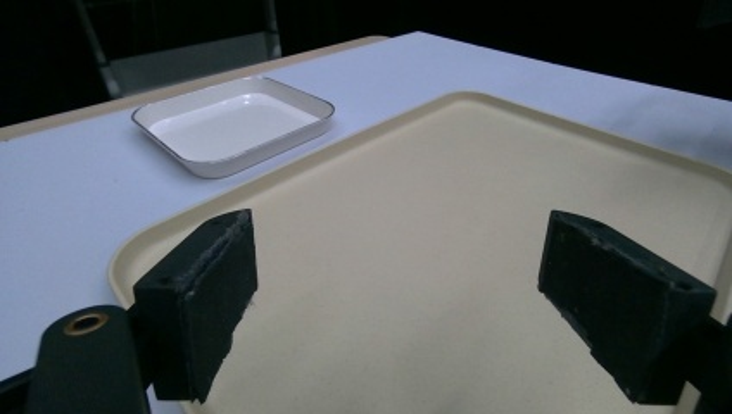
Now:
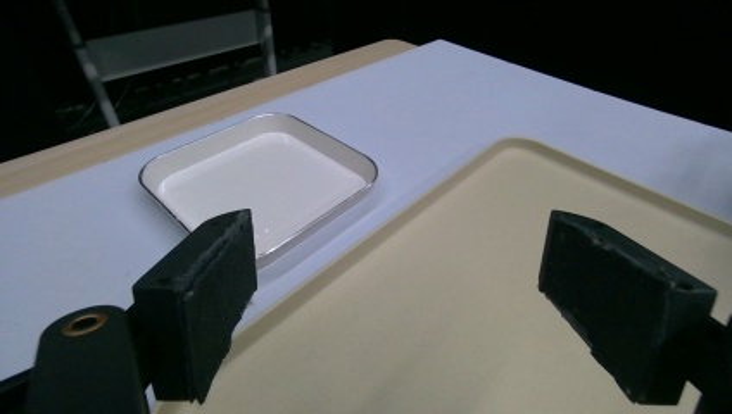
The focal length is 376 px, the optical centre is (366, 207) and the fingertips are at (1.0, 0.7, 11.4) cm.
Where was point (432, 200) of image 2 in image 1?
[378, 131]
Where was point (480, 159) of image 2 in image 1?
[430, 105]
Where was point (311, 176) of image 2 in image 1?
[279, 121]
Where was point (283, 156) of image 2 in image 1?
[259, 108]
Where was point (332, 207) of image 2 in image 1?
[286, 131]
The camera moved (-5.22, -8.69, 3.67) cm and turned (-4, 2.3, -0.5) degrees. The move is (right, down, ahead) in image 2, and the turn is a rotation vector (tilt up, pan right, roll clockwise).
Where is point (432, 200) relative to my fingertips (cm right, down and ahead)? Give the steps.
Same point in image 1: (378, 131)
Lens distortion: small
With the camera's turn undone = (378, 131) rotated by (4, -2.3, 0.5) degrees = (364, 103)
Disparity in y = 103 - 200 = -97 px
Pixels from centre = 103 - 207 = -104 px
Depth = (focal length * move down - pixels from centre * move ahead) / disparity = (376 * (-8.69) - (-104) * 3.67) / (-97) = (-3267.44 - (-381.68)) / (-97) = -2885.76 / (-97) = 29.8 cm
Right of the camera = (x - centre x) * depth / focal length = (432 - 366) * 29.8 / 376 = 5.2 cm
Down from the camera = (y - centre y) * depth / focal length = (200 - 207) * 29.8 / 376 = -0.6 cm
Offset = (right, down, depth) - fingertips = (5.2, -0.6, 29.8) - (1.0, 0.7, 11.4) = (4.2, -1.3, 18.4) cm
Between the fingers? no
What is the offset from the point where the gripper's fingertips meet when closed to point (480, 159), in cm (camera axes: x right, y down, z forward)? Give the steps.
Same point in image 1: (430, 105)
Lens distortion: small
With the camera's turn undone = (430, 105) rotated by (4, -2.3, 0.5) degrees = (417, 77)
Disparity in y = 77 - 159 = -82 px
Pixels from centre = 77 - 207 = -130 px
Depth = (focal length * move down - pixels from centre * move ahead) / disparity = (376 * (-8.69) - (-130) * 3.67) / (-82) = (-3267.44 - (-477.1)) / (-82) = -2790.34 / (-82) = 34.0 cm
Right of the camera = (x - centre x) * depth / focal length = (480 - 366) * 34.0 / 376 = 10.3 cm
Down from the camera = (y - centre y) * depth / focal length = (159 - 207) * 34.0 / 376 = -4.3 cm
Offset = (right, down, depth) - fingertips = (10.3, -4.3, 34.0) - (1.0, 0.7, 11.4) = (9.3, -5.0, 22.6) cm
Between the fingers? no
